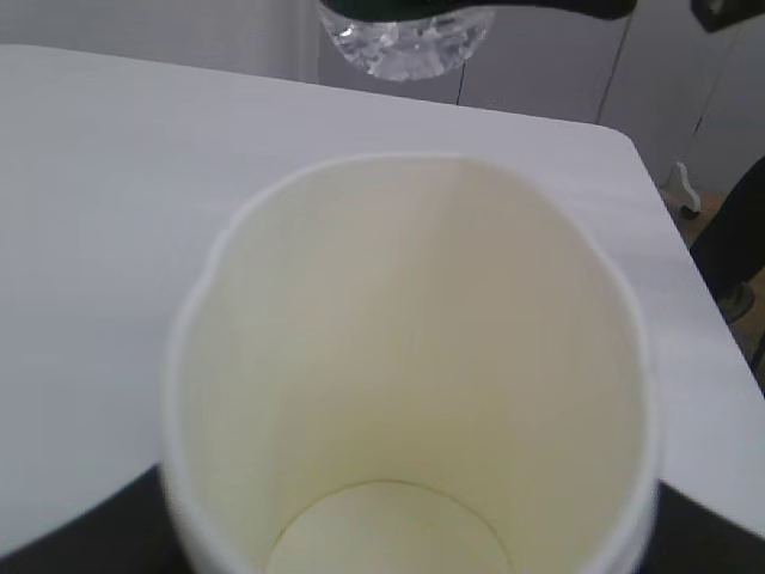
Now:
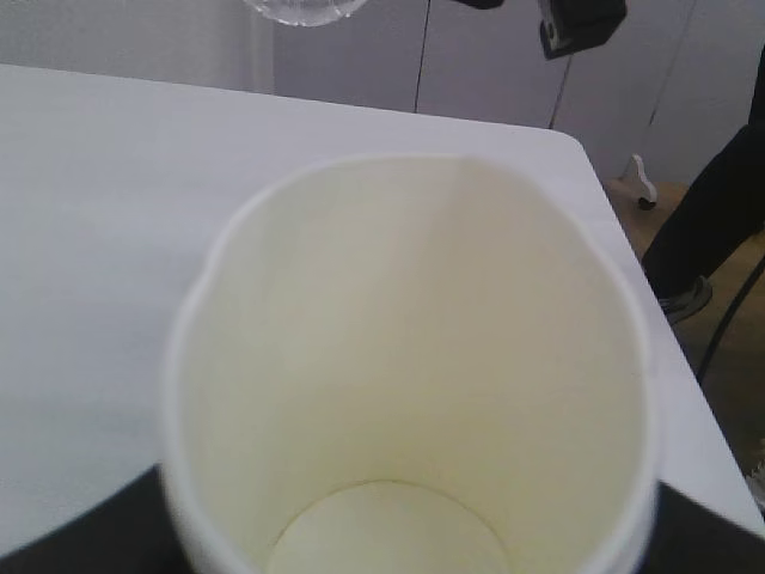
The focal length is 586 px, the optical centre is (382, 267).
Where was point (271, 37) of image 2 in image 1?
[318, 27]
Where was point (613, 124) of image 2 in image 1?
[659, 130]
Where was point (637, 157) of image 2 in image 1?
[681, 165]
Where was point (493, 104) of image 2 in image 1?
[536, 103]
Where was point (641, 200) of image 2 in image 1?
[683, 208]
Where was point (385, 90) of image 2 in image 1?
[428, 84]
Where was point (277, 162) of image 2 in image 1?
[330, 142]
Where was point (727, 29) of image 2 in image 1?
out of view
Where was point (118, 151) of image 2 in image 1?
[179, 123]
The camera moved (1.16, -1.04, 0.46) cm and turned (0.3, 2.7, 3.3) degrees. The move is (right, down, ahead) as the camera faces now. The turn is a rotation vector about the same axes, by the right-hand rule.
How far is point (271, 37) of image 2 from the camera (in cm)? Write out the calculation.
In image 1: (318, 27)
Lens distortion: small
Without the rotation = (318, 27) rotated by (-0.3, -2.7, -3.3) degrees = (276, 34)
Disparity in x = 276 - 271 = 5 px, too small to triangulate
Depth ≈ 137.7 cm
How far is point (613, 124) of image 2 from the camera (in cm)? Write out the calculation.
In image 1: (659, 130)
Lens distortion: small
Without the rotation = (659, 130) rotated by (-0.3, -2.7, -3.3) degrees = (618, 121)
Disparity in x = 618 - 613 = 5 px, too small to triangulate
Depth ≈ 163.5 cm
